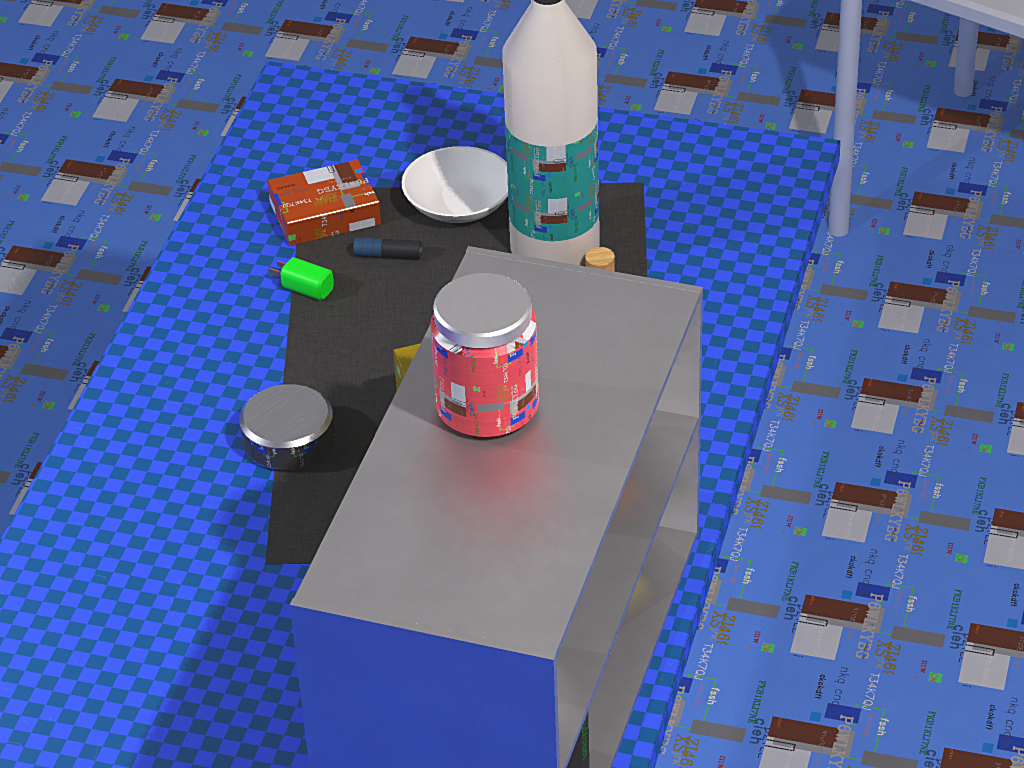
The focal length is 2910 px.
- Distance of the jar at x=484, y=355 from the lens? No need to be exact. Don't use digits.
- Two hundred nineteen centimetres
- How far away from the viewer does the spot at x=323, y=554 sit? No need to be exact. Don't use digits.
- Two hundred sixteen centimetres
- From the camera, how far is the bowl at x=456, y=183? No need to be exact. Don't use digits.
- Two hundred ninety-three centimetres
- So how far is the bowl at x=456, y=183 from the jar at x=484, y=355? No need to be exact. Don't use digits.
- Seventy-seven centimetres
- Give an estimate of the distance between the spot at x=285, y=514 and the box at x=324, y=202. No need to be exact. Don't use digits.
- Forty-one centimetres
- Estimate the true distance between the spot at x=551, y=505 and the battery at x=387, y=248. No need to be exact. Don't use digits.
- Seventy-one centimetres
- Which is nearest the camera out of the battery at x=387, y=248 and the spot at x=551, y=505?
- The spot at x=551, y=505
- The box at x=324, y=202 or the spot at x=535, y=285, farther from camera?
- The box at x=324, y=202
